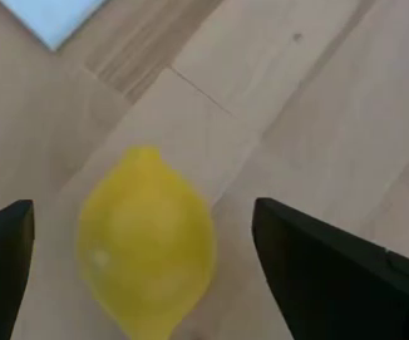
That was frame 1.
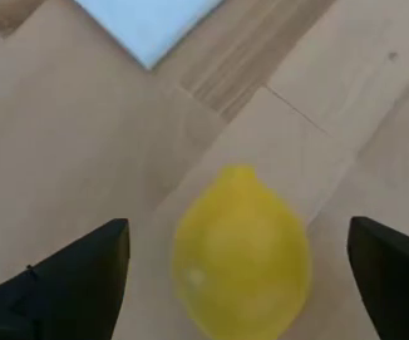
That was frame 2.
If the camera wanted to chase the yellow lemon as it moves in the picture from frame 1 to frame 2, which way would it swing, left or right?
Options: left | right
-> right
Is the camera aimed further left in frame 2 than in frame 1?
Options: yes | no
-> yes
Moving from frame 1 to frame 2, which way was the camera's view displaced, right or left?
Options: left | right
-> left
